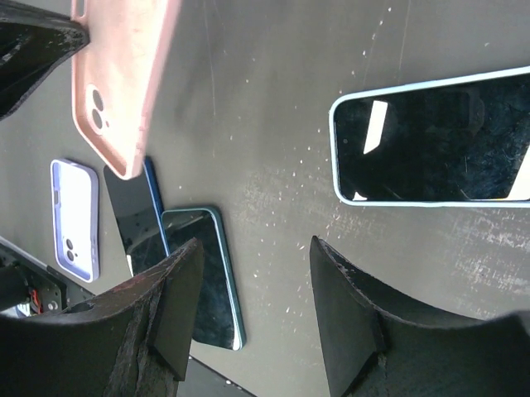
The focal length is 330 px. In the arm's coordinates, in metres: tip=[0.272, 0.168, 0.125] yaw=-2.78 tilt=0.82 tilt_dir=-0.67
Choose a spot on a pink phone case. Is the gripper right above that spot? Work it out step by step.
Pink phone case: pixel (117, 70)
Spot straight below the gripper: (330, 203)
Error right in the picture ≈ -0.120 m
Error up in the picture ≈ 0.092 m
Picture right, in the arm's axes = (cos(yaw), sin(yaw)) = (cos(-2.78), sin(-2.78)) = (-0.935, -0.354)
Picture up, in the arm's axes = (-sin(yaw), cos(yaw)) = (0.354, -0.935)
Move = error right × picture right + error up × picture up = -0.120 × (-0.935, -0.354) + 0.092 × (0.354, -0.935) = (0.145, -0.044) m
Goal = tip + move = (0.272, 0.168) + (0.145, -0.044) = (0.417, 0.124) m
Length of the move = √(0.145² + (-0.044)²) = 0.152 m
Lined up (within 0.02 m)? 0.152 ≥ 0.02, so no
